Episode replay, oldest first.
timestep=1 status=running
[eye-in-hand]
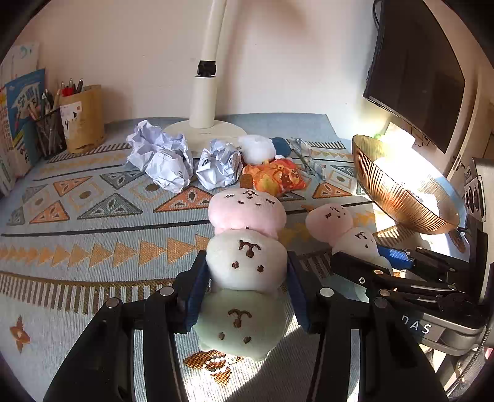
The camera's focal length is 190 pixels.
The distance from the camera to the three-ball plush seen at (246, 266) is 94 mm.
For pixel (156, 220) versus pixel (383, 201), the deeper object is pixel (383, 201).
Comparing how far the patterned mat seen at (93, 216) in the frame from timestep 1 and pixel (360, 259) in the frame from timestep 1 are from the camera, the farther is the patterned mat seen at (93, 216) in the frame from timestep 1.
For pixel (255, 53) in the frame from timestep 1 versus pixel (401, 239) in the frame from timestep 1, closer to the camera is pixel (401, 239) in the frame from timestep 1.
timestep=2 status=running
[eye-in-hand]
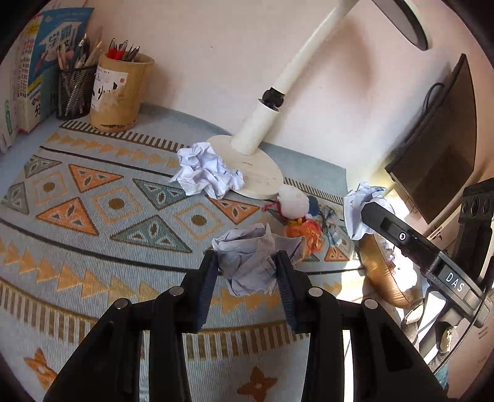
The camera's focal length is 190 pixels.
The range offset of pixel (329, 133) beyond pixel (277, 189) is 96 mm.
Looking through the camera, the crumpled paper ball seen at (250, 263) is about 114 mm away.
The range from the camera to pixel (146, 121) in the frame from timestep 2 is 285 mm.
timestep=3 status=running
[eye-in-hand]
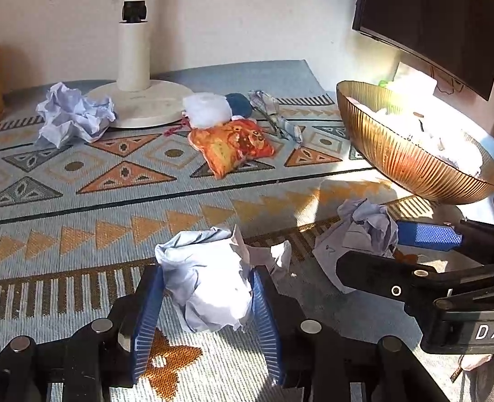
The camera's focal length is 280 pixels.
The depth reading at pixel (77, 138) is 259 mm.
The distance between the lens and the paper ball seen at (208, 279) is 113 mm.
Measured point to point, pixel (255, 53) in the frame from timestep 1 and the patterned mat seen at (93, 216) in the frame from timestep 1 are 414 mm apart.
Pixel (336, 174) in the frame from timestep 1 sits 313 mm from the camera.
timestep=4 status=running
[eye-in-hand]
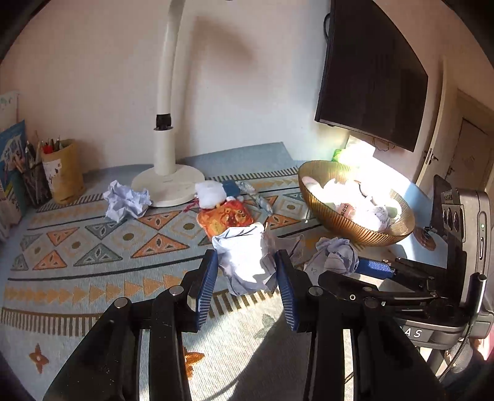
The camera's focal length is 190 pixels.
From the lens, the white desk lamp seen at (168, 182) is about 356 mm away.
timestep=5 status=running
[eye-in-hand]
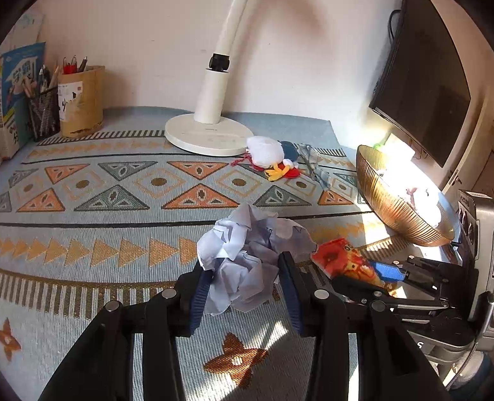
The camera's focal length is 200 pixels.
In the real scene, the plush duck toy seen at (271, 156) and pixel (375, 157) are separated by 279 mm, point to point.
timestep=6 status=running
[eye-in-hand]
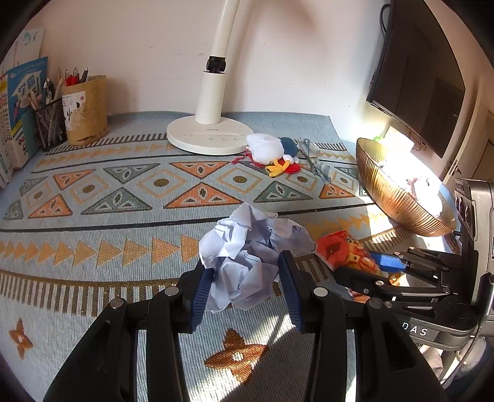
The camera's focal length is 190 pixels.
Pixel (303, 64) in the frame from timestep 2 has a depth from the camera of 226 mm.
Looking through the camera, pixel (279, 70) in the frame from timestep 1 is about 346 mm away.
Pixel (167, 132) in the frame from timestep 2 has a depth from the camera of 295 mm.
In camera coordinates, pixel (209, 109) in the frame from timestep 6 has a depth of 305 mm.
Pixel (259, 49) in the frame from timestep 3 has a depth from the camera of 461 mm.
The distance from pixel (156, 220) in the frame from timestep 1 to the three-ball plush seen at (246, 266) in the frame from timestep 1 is 122 mm.
